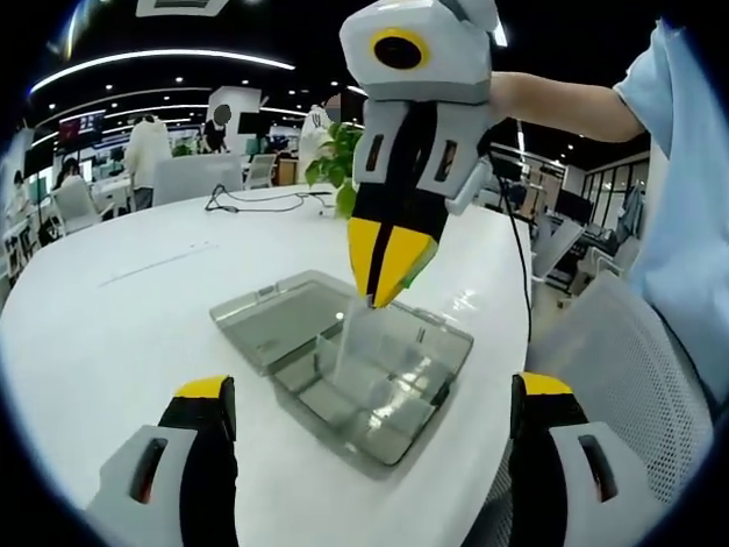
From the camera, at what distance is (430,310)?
0.349 metres

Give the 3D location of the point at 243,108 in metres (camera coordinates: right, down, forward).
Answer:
(-2.658, -3.555, 3.974)

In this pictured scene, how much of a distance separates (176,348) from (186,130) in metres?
6.346

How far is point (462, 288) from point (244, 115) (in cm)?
386.3

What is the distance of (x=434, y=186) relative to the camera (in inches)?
4.54

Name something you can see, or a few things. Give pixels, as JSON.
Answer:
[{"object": "clear divider", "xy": [366, 332]}]

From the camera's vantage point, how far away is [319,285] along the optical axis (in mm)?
322

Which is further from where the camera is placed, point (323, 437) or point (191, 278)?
point (191, 278)

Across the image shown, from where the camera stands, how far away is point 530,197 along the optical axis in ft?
12.608

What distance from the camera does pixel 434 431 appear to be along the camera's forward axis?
0.175m

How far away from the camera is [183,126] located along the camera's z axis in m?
3.814

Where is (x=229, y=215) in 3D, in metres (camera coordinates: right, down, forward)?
(-0.402, -0.170, 0.638)

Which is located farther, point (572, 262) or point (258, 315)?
point (572, 262)

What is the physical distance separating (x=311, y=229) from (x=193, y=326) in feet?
1.336

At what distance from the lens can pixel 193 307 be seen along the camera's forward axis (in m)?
0.268

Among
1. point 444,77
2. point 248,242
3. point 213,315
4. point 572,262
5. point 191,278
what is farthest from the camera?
point 572,262

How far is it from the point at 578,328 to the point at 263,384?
0.361m

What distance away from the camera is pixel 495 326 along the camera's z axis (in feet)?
1.071
